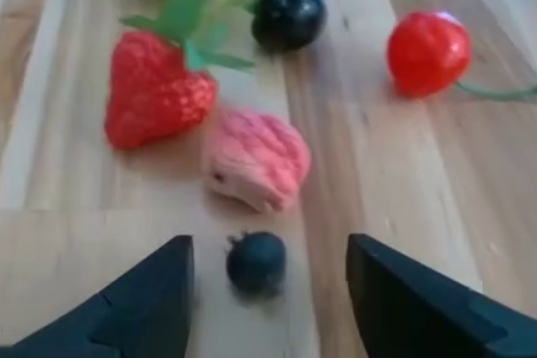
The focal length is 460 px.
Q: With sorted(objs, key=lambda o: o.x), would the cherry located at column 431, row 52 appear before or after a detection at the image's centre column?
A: After
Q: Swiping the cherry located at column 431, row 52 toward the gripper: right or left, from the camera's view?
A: Left
